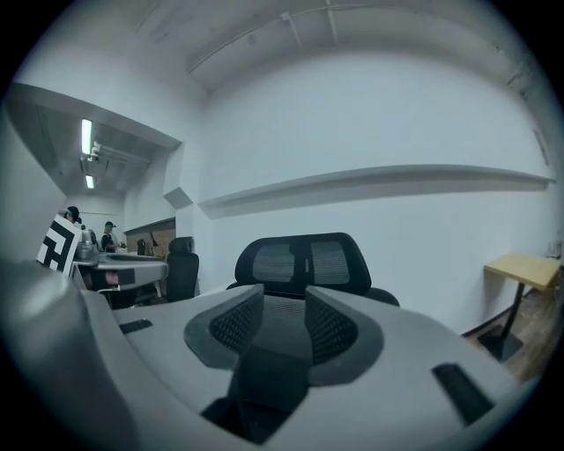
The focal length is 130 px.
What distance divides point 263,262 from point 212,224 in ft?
3.429

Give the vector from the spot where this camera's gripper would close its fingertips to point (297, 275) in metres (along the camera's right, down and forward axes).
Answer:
(0.047, 0.089, 0.234)

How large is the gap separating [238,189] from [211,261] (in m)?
0.764

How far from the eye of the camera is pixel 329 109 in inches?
27.40

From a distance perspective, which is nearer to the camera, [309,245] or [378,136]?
[309,245]

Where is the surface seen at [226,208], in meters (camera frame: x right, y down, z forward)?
(-0.504, -0.128, 1.151)

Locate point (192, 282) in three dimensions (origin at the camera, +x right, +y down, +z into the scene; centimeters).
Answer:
(-73.3, 49.0, 91.0)

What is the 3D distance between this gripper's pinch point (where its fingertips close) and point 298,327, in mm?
306

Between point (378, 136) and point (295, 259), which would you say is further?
point (378, 136)

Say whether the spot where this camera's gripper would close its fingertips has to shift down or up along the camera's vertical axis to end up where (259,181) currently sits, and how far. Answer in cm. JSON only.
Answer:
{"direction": "up", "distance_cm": 32.5}

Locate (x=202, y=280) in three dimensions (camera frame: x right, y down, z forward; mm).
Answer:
(-752, 547, 1078)

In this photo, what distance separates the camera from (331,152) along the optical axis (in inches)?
27.31

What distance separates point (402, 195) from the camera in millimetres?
654

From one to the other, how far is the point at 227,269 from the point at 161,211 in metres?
1.426

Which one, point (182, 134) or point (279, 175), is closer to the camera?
point (279, 175)

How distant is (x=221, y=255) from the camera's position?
3.765 ft

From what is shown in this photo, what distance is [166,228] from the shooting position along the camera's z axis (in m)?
1.678

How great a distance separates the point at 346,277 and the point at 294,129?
0.907 m

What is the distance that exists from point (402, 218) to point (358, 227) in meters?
0.291

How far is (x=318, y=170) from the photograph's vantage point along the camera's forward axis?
72.2 cm

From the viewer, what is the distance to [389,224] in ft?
2.243

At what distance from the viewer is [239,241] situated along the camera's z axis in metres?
1.078

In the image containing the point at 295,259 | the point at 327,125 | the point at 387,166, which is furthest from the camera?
the point at 327,125

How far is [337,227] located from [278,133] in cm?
75.2

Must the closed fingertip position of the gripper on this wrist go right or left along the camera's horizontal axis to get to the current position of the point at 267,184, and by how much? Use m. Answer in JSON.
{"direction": "left", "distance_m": 0.090}

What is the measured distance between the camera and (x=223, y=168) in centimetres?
99.7

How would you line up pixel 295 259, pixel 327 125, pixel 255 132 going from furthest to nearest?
pixel 255 132 → pixel 327 125 → pixel 295 259
